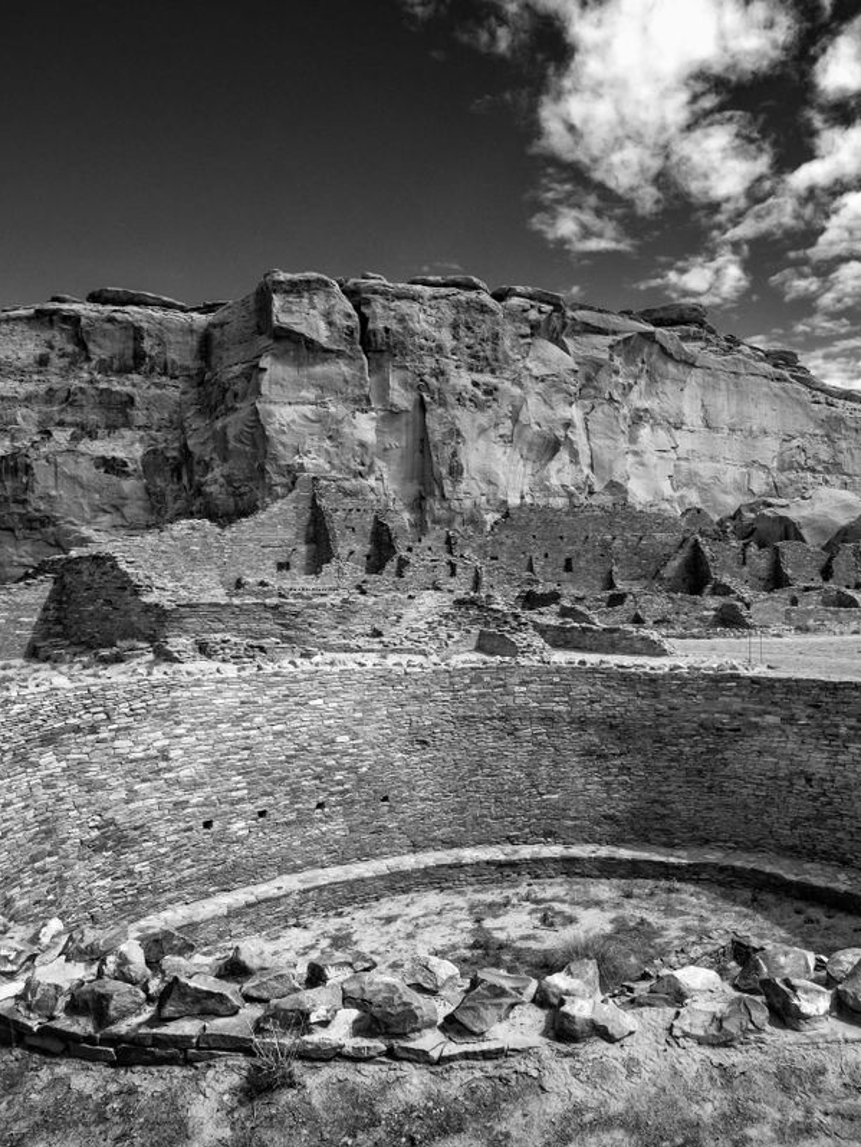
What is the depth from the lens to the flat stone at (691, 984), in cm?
399.2
